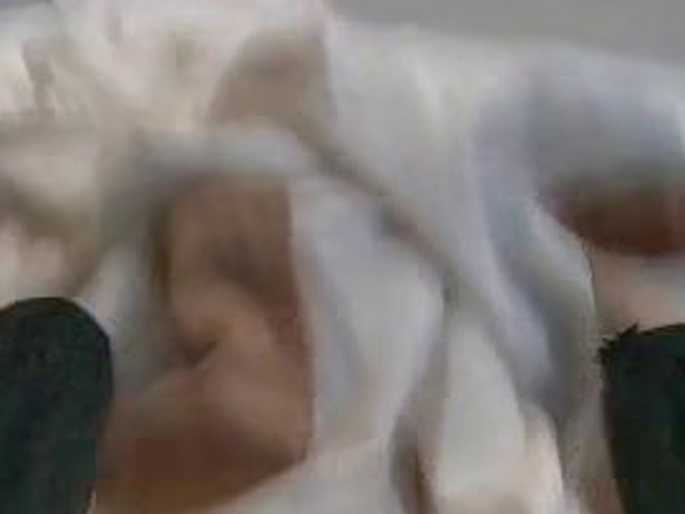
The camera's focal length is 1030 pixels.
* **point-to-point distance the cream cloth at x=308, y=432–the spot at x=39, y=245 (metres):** 0.170
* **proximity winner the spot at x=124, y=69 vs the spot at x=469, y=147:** spot at x=469, y=147
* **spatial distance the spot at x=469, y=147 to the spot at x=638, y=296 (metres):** 0.061
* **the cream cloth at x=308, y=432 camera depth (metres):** 0.233
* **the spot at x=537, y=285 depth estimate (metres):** 0.260
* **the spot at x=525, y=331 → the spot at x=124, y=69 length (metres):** 0.300
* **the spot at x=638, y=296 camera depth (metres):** 0.270
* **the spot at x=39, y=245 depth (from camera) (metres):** 0.362
